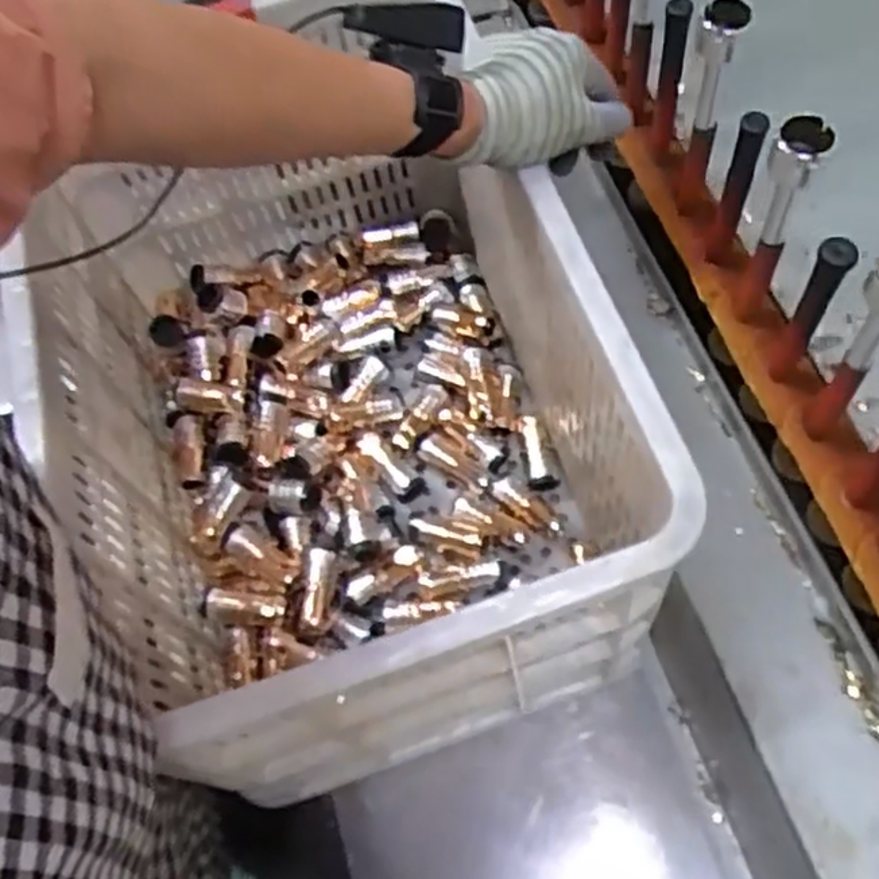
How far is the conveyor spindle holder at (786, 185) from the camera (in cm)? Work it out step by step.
Opposite edges: (819, 116), (736, 307)
True span: about 13.3 cm
Span in the image = sqrt((819 - 736)^2 + (307 - 116)^2) = 208 px
Focal length: about 900 px
Distance = focal length * true span / span in the image = 900 * 13.3 / 208 = 57.5 cm
